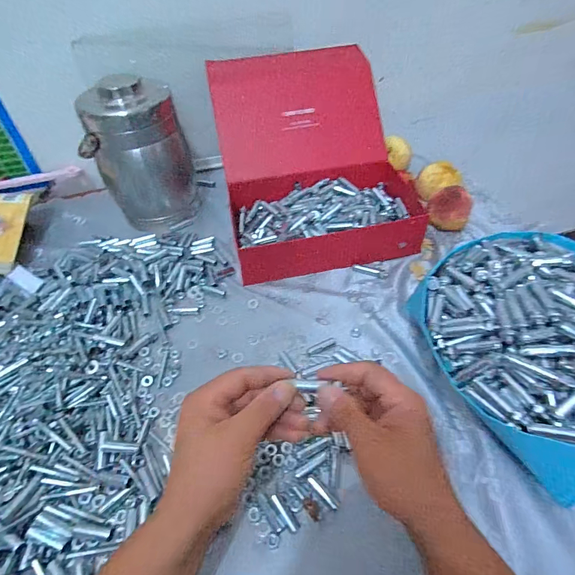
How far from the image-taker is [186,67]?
75.9 centimetres

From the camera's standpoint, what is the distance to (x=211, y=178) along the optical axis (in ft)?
2.570

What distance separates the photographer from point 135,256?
60.5 centimetres

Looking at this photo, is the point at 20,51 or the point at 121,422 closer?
the point at 121,422

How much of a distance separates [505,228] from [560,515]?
46.6 cm

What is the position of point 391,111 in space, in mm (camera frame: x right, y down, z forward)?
(256, -433, 900)

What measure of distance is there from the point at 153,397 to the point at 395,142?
2.082ft

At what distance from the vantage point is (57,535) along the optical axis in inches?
13.93

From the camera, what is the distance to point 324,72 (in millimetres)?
678

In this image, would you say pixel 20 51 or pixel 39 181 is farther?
pixel 39 181

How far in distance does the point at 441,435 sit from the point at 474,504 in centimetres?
7.0

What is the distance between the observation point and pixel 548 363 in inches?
13.56

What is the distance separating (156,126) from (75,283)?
0.923 ft

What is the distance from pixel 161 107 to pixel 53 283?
32.6 cm

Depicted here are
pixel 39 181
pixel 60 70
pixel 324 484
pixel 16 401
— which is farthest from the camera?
pixel 39 181

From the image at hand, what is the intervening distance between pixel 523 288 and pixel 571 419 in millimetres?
134

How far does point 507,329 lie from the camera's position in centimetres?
36.0

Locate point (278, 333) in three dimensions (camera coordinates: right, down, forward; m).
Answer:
(-0.013, 0.066, 0.515)

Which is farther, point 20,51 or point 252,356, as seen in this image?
point 20,51

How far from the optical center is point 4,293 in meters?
0.572

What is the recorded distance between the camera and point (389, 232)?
0.581m

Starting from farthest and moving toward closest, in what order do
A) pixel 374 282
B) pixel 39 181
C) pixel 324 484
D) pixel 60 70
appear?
pixel 39 181
pixel 60 70
pixel 374 282
pixel 324 484

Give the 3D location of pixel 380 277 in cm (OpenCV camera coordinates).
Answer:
(14.5, -1.5, 57.1)
